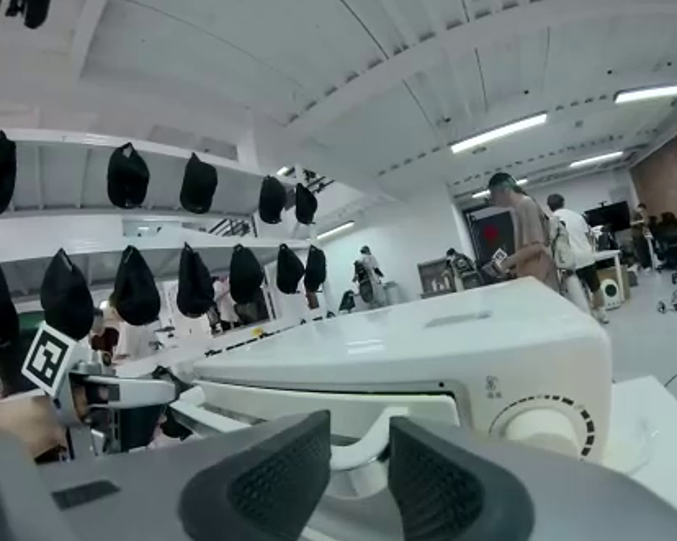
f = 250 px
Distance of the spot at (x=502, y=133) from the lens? 2.354 m
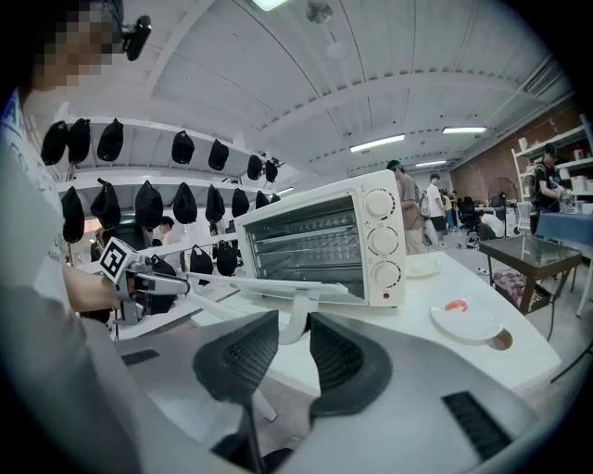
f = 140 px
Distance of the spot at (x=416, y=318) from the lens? 0.198 m
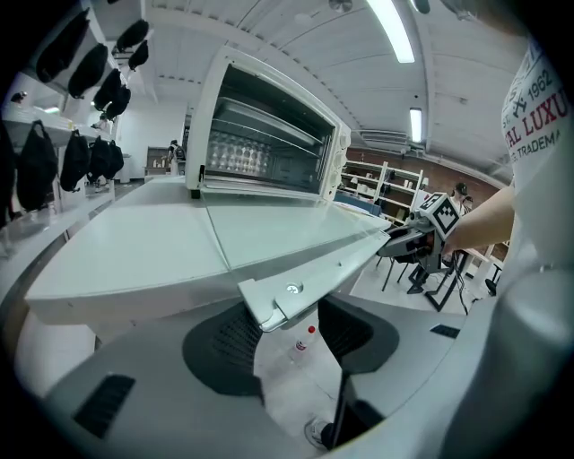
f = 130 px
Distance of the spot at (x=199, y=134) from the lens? 0.161 m
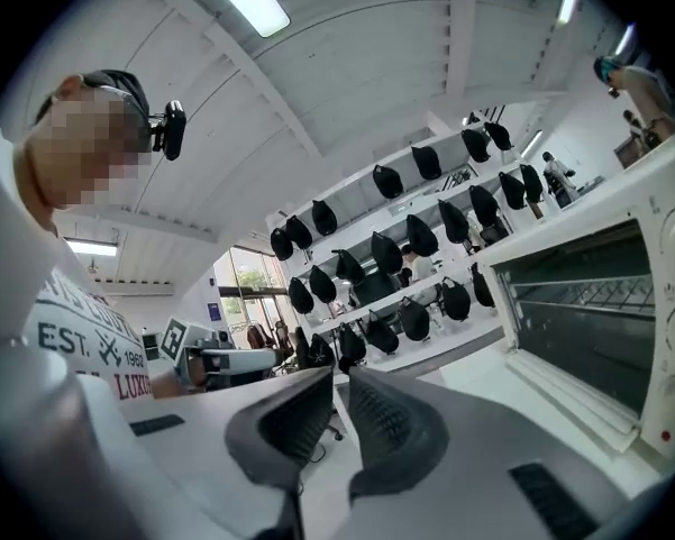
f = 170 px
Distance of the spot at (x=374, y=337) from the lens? 0.896 m
